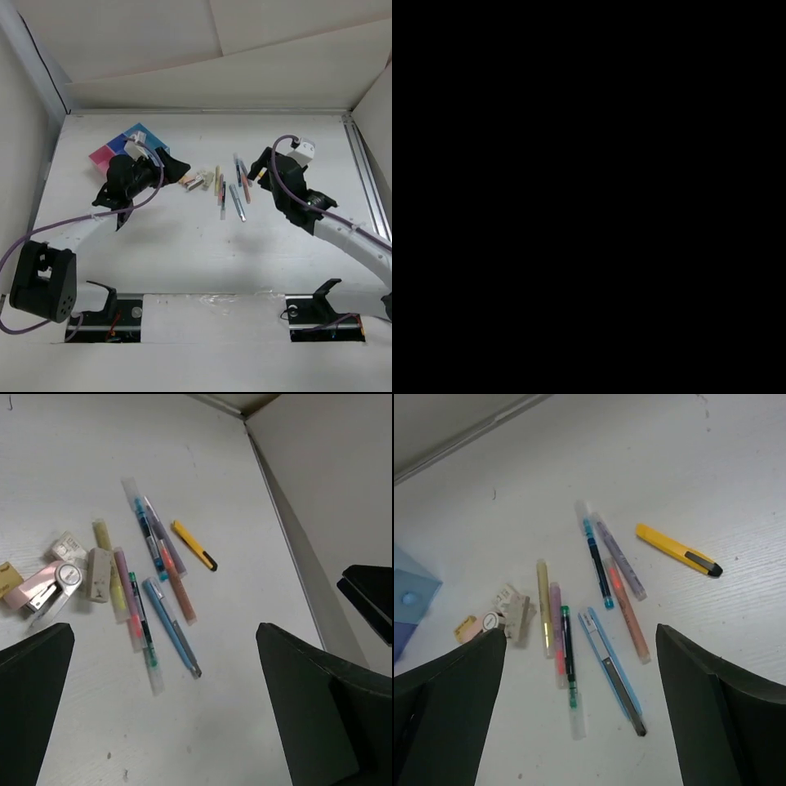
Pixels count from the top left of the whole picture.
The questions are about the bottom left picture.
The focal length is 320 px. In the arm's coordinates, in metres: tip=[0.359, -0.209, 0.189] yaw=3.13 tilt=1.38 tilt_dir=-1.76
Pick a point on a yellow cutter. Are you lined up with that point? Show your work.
Yellow cutter: at (193, 545)
Where the gripper would land if lowered straight down: (26, 678)
Error right in the picture ~ 0.195 m
Error up in the picture ~ 0.210 m
Picture right, in the arm's axes = (cos(yaw), sin(yaw)) = (cos(3.13), sin(3.13)) = (-1.000, 0.012)
Picture up, in the arm's axes = (-sin(yaw), cos(yaw)) = (-0.012, -1.000)
Move = error right * picture right + error up * picture up = 0.195 * (-1.000, 0.012) + 0.210 * (-0.012, -1.000) = (-0.198, -0.208) m
Target = tip + move = (0.359, -0.209) + (-0.198, -0.208) = (0.161, -0.417) m
Distance to move = sqrt((-0.198)**2 + (-0.208)**2) = 0.287 m
Lined up (within 0.02 m)? 0.287 >= 0.02, so no
